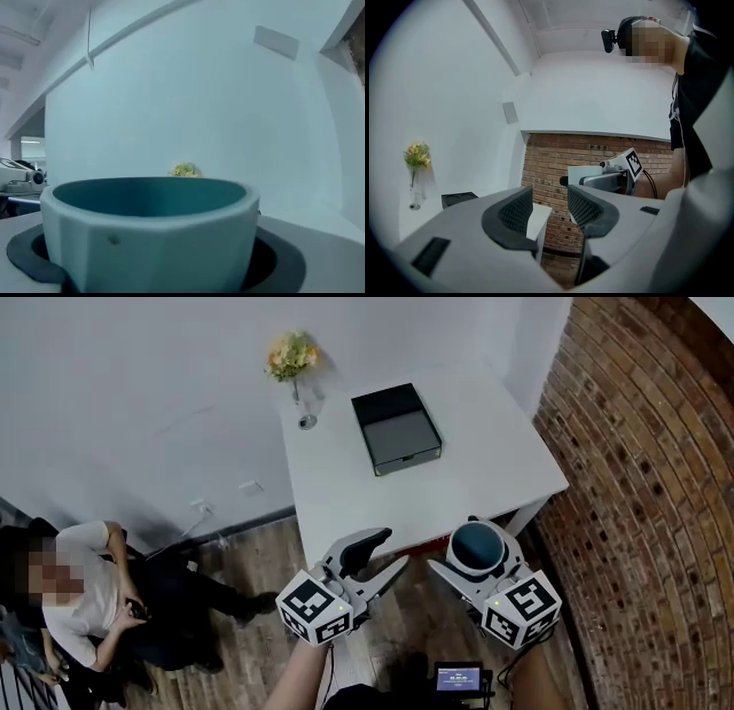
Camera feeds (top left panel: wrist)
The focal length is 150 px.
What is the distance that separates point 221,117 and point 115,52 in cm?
98.3

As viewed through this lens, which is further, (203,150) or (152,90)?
(152,90)

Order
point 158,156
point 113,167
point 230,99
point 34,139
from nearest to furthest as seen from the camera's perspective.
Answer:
point 230,99, point 158,156, point 113,167, point 34,139

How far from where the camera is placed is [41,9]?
1011 millimetres

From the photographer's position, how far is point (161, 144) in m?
0.865

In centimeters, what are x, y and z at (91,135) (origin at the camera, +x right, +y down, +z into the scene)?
(-73.0, -8.2, 105.7)

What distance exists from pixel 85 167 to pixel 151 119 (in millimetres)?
730

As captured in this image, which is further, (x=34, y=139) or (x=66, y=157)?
(x=34, y=139)

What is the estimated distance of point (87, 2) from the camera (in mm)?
1040

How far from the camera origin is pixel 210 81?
77.6cm

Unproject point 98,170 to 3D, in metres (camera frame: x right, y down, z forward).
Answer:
(-0.640, 0.193, 1.033)

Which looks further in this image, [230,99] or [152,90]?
[152,90]

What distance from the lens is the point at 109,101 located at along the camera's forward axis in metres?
0.996

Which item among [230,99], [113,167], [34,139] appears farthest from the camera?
[34,139]

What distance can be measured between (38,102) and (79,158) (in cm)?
146.1

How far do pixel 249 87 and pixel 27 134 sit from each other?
5.582 metres

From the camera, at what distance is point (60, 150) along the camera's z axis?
4.018 feet

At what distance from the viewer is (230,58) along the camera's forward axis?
73.7 centimetres

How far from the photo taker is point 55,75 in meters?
1.220

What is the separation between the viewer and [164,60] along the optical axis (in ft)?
2.804

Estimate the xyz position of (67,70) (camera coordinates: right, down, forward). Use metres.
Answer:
(-1.169, -0.783, 1.137)

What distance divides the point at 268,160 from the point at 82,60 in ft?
5.419

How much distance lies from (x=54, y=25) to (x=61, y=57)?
1023 mm
